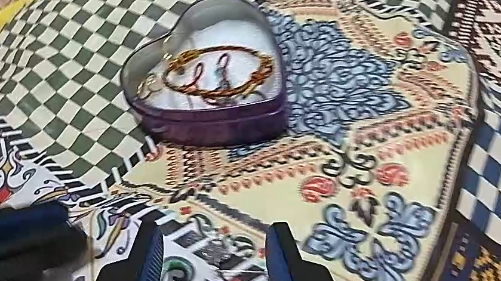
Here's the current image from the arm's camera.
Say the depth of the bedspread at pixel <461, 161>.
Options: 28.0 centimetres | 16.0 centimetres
16.0 centimetres
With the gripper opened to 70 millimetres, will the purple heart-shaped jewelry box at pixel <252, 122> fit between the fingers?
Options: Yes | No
No
